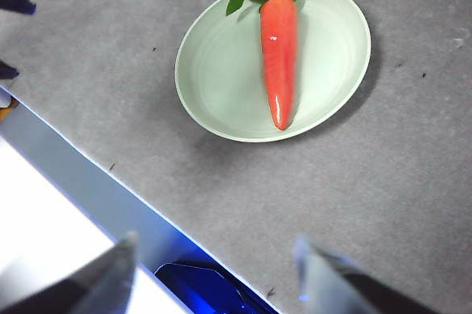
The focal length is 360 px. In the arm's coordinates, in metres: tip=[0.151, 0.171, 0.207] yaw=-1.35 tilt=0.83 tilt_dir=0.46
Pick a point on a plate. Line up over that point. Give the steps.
Plate: at (220, 86)
Where the gripper would land: (274, 299)
Offset right in the picture: about -0.046 m
Offset up in the picture: about 0.221 m
Picture right, in the arm's axes = (cos(yaw), sin(yaw)) = (cos(-1.35), sin(-1.35)) = (0.219, -0.976)
Picture up, in the arm's axes = (-sin(yaw), cos(yaw)) = (0.976, 0.219)
Move = offset right * picture right + offset up * picture up = -0.046 * (0.219, -0.976) + 0.221 * (0.976, 0.219) = (0.206, 0.093) m
New position = tip + move = (0.151, 0.171) + (0.206, 0.093) = (0.357, 0.264) m
Distance to move = sqrt(0.206^2 + 0.093^2) = 0.226 m
Lined up to begin with (within 0.02 m)? 0.226 >= 0.02, so no
